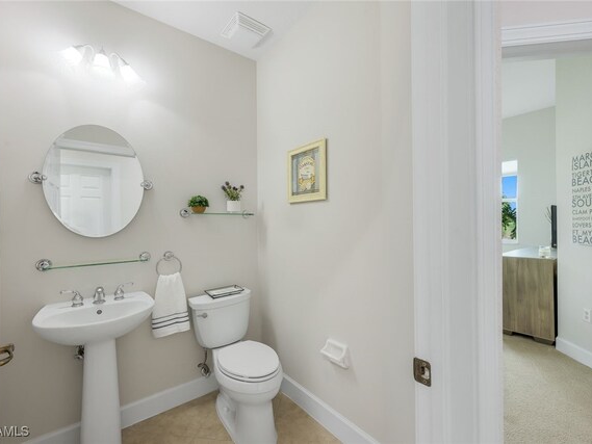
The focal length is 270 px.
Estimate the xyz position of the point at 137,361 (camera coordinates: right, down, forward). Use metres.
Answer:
(-1.01, 0.89, 1.72)

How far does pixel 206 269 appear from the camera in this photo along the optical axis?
1996 mm

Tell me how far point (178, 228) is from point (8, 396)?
3.84 ft

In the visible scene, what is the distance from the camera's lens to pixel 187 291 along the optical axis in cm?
190

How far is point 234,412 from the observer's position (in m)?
1.70

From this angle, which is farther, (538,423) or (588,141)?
(588,141)

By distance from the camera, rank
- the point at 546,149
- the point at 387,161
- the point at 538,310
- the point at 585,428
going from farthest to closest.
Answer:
the point at 546,149 → the point at 538,310 → the point at 585,428 → the point at 387,161

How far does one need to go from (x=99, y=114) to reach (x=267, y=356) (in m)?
1.76

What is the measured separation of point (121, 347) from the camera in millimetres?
1666

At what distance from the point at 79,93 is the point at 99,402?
1698mm

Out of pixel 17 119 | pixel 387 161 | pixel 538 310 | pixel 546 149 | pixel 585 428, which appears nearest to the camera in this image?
pixel 387 161

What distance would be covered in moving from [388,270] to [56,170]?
5.87 feet

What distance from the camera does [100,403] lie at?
1.39 m

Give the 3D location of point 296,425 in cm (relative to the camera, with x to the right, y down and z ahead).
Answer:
(0, 125, 167)

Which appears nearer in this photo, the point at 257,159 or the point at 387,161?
the point at 387,161

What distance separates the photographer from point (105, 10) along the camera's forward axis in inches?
64.6

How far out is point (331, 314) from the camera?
1.63 m

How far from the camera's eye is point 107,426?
1.40 meters

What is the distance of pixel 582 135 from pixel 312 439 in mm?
3178

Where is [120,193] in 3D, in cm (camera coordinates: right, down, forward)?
(-108, -17, 166)

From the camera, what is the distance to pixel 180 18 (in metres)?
1.80

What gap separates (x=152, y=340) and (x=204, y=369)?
16.8 inches

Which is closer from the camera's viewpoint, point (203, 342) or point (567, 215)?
point (203, 342)
